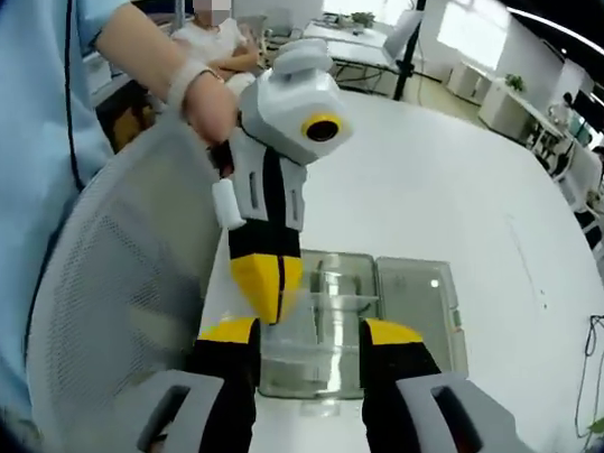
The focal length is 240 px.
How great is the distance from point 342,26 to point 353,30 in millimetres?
200

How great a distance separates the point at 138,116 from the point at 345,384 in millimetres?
1910

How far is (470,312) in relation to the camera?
265 mm

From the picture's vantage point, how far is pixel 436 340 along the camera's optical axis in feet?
0.732

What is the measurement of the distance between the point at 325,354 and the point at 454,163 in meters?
0.525

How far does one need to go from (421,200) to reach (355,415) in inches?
14.20

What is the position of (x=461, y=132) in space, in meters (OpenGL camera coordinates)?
(0.524, 0.304, -0.610)

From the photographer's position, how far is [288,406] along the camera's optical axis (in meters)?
0.198

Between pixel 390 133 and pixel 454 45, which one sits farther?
pixel 454 45

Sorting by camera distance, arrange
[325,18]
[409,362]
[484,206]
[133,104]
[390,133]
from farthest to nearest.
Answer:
1. [325,18]
2. [133,104]
3. [390,133]
4. [484,206]
5. [409,362]

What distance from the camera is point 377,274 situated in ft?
0.835

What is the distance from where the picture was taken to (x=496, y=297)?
0.277m

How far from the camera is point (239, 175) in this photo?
144 millimetres

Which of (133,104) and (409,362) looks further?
(133,104)

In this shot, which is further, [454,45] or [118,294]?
[454,45]

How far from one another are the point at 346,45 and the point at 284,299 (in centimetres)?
104.6

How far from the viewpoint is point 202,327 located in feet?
0.795

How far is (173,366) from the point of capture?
0.237 m

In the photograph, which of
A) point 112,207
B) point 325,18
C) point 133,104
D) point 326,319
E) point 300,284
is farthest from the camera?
point 325,18

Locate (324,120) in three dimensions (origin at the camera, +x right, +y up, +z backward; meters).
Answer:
(0.014, 0.069, -0.144)

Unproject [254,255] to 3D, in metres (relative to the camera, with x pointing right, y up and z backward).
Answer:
(-0.028, -0.017, -0.141)

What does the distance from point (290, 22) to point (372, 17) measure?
4.725 ft

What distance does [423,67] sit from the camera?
3.319 meters
